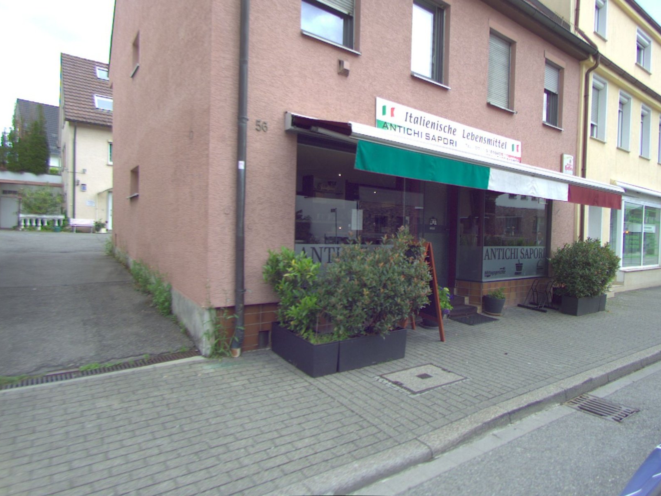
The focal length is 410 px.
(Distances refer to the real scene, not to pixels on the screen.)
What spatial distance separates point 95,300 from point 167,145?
2.53 metres

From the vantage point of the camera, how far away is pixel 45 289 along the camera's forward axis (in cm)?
676

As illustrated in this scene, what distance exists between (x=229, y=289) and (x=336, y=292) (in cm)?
121

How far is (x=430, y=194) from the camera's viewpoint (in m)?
7.84

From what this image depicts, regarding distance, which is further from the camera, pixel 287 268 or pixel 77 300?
pixel 77 300

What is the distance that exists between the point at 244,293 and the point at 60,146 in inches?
1317

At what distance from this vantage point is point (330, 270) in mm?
4357

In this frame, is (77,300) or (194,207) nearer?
(194,207)

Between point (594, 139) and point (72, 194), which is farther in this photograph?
point (72, 194)

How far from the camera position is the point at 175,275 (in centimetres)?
573

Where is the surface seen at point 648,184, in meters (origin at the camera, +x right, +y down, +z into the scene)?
(9.62, -1.83, 12.14)

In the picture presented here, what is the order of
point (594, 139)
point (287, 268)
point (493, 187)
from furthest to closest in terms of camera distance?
point (594, 139), point (493, 187), point (287, 268)

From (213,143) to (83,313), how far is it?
120 inches

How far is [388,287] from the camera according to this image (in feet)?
14.3

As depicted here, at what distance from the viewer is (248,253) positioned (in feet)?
15.9

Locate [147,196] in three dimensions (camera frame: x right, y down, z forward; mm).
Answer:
(-3190, -859, 7241)

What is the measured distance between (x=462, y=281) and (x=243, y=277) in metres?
4.96

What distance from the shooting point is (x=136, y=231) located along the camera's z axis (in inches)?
317

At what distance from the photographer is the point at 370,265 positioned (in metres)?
4.36

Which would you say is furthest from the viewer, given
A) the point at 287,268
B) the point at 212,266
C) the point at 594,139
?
the point at 594,139

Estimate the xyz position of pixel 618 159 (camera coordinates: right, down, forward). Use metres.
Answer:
(7.82, -2.31, 10.93)

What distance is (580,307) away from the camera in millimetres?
7791

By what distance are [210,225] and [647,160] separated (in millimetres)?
13686
